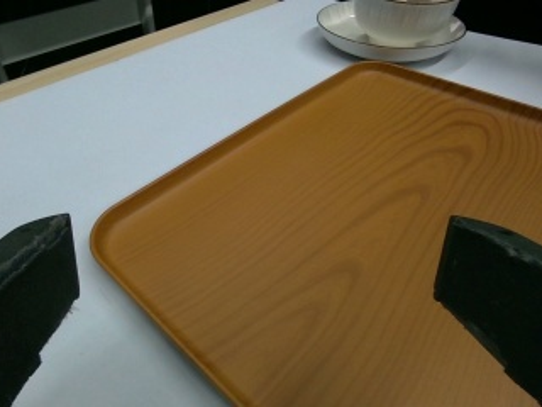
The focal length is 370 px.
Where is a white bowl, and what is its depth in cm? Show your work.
Pixel: (398, 22)
Edge pixels: (358, 22), (447, 22)
Span in the image = 447 − 358 = 89 px
Actual span ≈ 10.0 cm
Distance from the camera = focal length × actual span ÷ span in the image = 370 × 10.0 ÷ 89 = 41.6 cm
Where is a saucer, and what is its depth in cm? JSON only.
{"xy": [341, 31], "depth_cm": 48.4}
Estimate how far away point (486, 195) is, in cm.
27.5
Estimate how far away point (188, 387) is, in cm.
18.5
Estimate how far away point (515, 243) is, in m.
0.073
